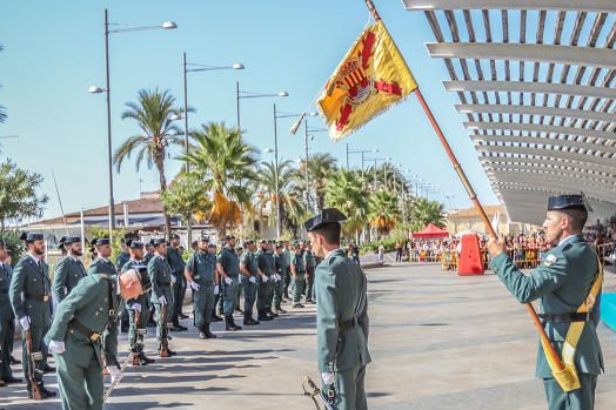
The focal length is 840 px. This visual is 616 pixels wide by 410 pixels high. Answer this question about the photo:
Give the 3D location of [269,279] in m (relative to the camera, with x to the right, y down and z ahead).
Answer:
(-0.95, 1.86, 21.13)

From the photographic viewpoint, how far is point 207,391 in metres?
10.7

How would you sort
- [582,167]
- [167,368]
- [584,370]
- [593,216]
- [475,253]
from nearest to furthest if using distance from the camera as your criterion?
1. [584,370]
2. [167,368]
3. [582,167]
4. [475,253]
5. [593,216]

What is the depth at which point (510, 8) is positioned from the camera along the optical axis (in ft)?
39.4

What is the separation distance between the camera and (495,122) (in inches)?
936

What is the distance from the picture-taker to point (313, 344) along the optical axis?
51.2ft

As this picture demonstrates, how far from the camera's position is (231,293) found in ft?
61.2

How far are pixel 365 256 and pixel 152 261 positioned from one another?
39.8 m

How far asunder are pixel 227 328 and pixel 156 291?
380cm

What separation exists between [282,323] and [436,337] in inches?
219

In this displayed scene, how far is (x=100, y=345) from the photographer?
7.70m

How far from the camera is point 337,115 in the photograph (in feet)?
23.0

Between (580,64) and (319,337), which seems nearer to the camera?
(319,337)

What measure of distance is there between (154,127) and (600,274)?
39091 millimetres

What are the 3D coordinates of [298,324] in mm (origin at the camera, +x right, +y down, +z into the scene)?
(-226, 2800, 19649)

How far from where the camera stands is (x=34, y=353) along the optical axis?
10.9 metres

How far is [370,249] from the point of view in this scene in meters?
68.3

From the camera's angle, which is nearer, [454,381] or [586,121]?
[454,381]

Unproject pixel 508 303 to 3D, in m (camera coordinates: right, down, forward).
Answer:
(5.37, 2.65, 22.35)

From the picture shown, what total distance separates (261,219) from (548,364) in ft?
206

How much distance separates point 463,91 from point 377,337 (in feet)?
19.3

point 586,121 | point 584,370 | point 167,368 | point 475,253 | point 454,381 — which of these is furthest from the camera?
point 475,253

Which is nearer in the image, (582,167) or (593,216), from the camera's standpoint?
(582,167)
